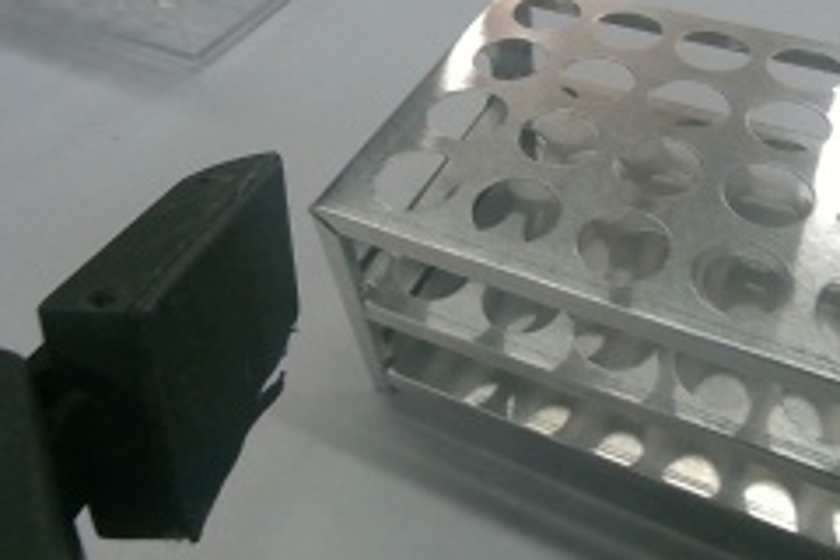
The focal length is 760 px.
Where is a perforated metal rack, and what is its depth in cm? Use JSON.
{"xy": [593, 215], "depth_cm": 15.7}
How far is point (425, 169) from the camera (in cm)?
16.9
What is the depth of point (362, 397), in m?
0.211
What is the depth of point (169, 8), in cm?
32.0
